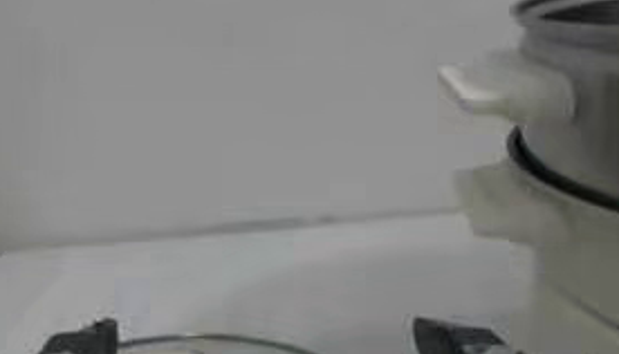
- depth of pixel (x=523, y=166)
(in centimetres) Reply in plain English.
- About 36.5 centimetres from the camera.
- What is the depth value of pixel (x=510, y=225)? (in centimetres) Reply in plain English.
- It's about 35.0 centimetres away.
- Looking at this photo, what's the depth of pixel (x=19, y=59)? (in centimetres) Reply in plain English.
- Its depth is about 66.5 centimetres.
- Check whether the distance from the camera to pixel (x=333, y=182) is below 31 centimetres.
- no
